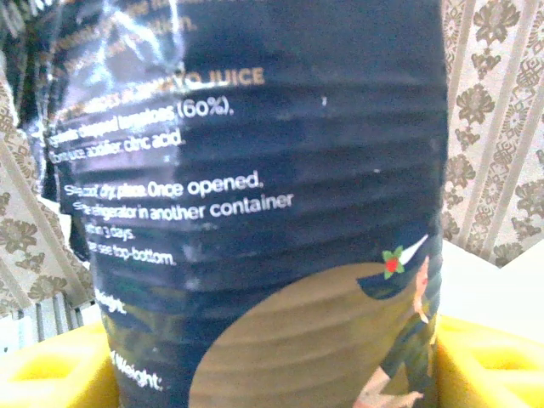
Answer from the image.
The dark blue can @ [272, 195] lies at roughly 5 cm from the camera.
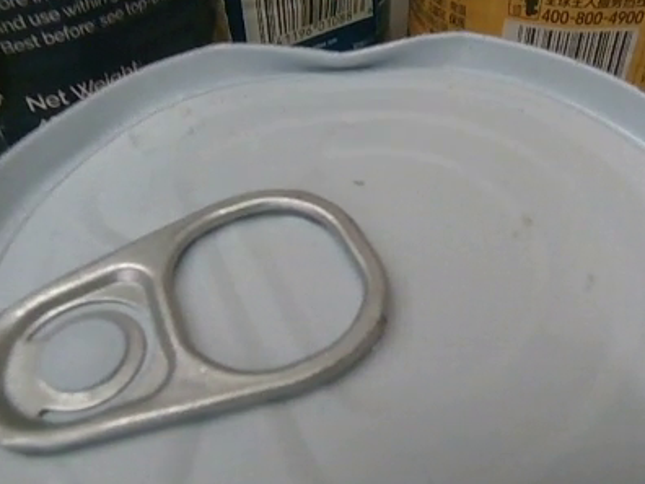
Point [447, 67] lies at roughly 11 cm from the camera.
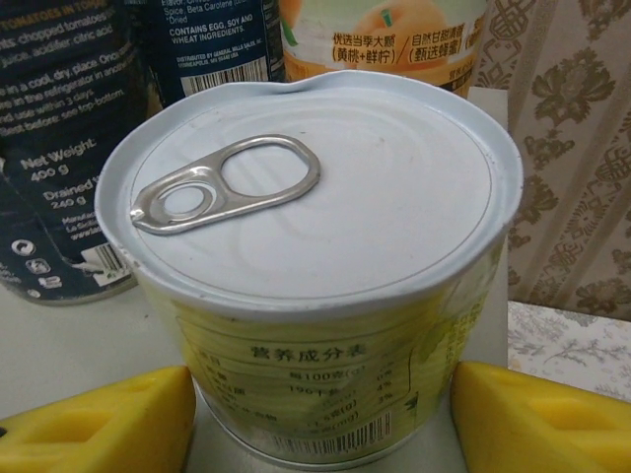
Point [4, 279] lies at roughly 12 cm from the camera.
